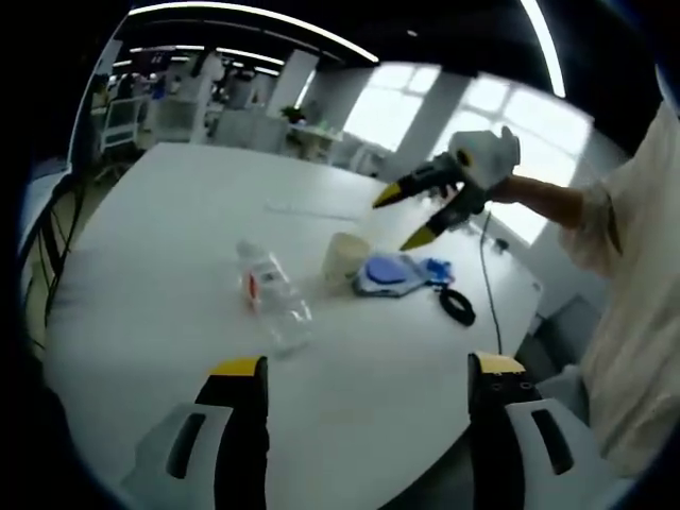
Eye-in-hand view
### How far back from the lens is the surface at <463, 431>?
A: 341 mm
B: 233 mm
B

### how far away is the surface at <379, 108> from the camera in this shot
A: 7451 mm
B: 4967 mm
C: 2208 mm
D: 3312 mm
D

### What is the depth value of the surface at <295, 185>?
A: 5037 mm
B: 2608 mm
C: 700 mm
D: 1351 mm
C

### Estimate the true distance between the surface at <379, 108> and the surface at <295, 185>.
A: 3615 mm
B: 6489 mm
A

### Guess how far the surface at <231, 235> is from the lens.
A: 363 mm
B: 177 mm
A

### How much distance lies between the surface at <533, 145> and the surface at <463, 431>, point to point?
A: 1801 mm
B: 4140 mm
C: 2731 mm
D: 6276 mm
C

